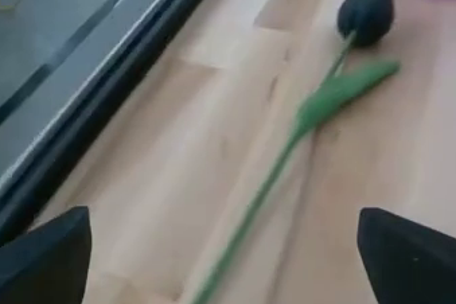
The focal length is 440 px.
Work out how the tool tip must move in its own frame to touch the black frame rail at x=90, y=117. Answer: You'd move 7.3 cm to the left, 2.0 cm down and 17.1 cm forward.
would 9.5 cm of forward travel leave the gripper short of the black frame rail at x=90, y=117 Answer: yes
